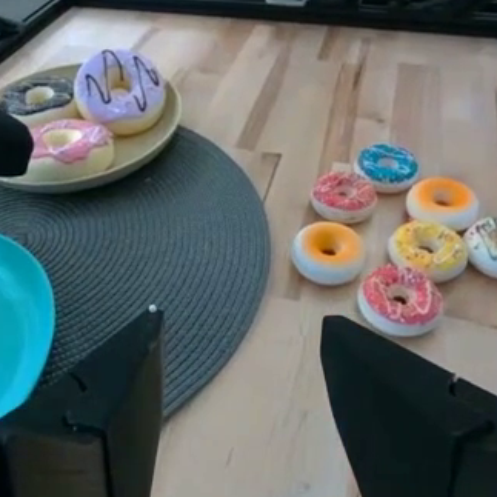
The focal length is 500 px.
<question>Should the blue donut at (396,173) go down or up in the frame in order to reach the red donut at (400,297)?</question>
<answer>down</answer>
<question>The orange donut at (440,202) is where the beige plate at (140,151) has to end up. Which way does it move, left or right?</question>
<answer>right</answer>
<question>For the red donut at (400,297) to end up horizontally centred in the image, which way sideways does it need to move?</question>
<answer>left</answer>
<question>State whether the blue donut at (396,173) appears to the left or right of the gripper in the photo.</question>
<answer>right</answer>
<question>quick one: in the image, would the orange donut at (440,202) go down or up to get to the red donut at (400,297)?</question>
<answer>down</answer>
